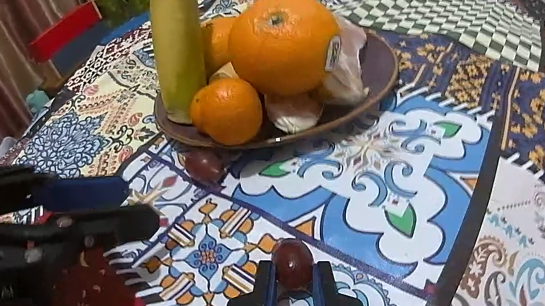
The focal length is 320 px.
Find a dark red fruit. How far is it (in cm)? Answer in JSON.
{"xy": [293, 263], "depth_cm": 12.2}
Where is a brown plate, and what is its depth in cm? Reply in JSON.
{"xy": [381, 62], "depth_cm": 21.0}
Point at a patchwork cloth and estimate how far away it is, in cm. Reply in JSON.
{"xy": [529, 215], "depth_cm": 12.9}
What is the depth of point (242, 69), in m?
0.16
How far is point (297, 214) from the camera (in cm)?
15.4
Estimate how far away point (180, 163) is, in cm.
20.3
